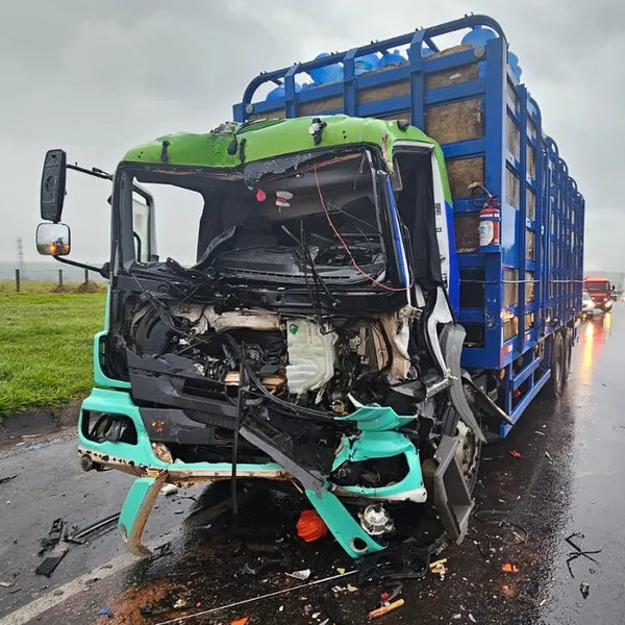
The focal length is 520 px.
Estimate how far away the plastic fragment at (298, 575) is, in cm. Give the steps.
Edges: (286, 575), (311, 571)
Physical span ≈ 14.5 cm
Span in pixels = sqrt((311 - 286)^2 + (575 - 571)^2) = 25 px
Depth = focal length * physical span / span in pixels = 520 * 14.5 / 25 = 301.6 cm
